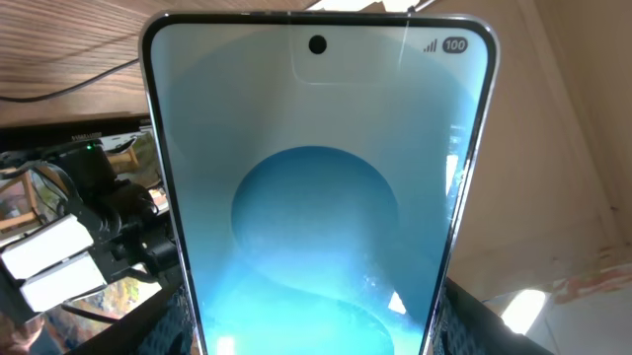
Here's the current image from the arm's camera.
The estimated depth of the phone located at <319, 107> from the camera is 6.7 cm.
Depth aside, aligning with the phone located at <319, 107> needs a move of 0.2 cm to the right and 5.6 cm up.
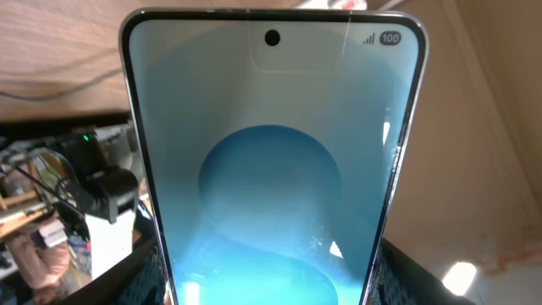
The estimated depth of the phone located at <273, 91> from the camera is 6.7 cm.
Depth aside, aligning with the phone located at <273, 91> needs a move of 0.2 cm to the right and 5.6 cm up.
